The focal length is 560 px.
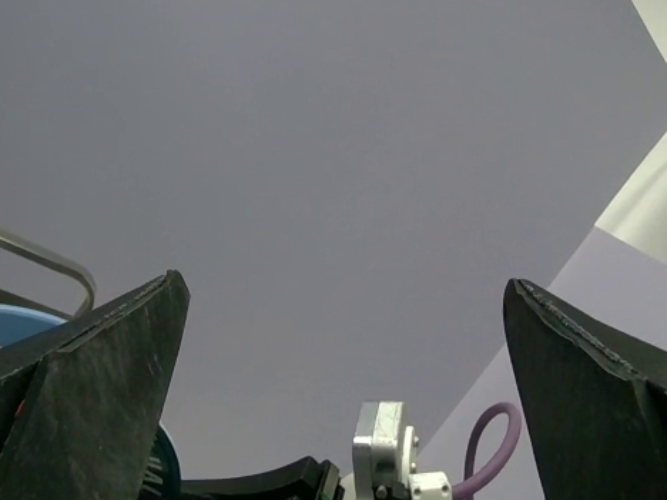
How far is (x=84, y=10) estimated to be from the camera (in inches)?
25.50

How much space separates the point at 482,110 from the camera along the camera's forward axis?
36.62 inches

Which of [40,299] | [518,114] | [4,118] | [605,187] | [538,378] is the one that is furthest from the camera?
[605,187]

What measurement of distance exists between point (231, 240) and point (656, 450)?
0.804 m

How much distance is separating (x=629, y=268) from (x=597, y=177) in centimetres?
19.7

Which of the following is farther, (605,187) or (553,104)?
(605,187)

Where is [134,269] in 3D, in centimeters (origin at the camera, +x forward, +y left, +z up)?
(81.0, 28.1, -2.8)

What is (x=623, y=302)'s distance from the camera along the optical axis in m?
1.069

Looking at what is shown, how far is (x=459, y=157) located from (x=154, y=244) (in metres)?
0.517

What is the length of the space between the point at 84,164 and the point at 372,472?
602 mm

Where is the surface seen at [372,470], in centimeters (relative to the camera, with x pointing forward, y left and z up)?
(27.4, -1.9, -10.7)

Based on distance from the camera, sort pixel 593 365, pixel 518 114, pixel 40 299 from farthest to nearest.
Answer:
pixel 518 114 > pixel 40 299 > pixel 593 365

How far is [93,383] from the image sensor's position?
105 millimetres

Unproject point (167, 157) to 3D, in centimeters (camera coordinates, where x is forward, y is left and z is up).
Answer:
(75.8, 22.3, 12.5)

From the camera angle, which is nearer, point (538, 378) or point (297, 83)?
point (538, 378)

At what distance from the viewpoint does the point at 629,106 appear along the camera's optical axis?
1.079 m

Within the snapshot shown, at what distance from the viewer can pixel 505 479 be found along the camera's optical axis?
3.560 feet

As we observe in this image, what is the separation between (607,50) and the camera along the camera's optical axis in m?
0.994

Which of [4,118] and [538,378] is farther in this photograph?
[4,118]

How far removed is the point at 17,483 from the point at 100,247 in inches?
29.36

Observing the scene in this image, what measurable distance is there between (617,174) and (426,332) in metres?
0.535

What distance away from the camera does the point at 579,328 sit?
0.102 m

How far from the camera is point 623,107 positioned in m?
1.072
